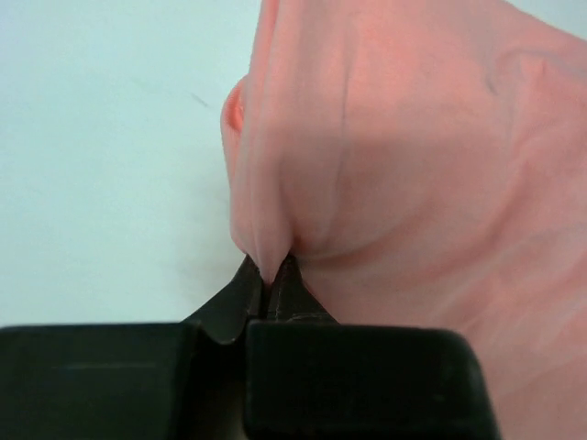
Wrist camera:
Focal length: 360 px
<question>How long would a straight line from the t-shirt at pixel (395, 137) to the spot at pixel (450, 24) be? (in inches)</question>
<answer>Roughly 2.1 inches in a straight line.</answer>
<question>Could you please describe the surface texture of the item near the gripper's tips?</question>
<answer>Soft, with folds and wrinkles</answer>
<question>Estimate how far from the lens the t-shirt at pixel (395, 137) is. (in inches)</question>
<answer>About 6.2 inches.</answer>
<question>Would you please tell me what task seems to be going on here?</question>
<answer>The gripper seems to be grasping a piece of cloth, perhaps to lift or fold it.</answer>
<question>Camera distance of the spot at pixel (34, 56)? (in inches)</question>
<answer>It's about 7.9 inches away.</answer>
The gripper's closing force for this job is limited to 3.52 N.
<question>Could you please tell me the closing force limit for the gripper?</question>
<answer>3.52 N</answer>
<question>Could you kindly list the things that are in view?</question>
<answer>A piece of pink fabric, a dark two-fingered gripper and a plain pale surface are in view.</answer>
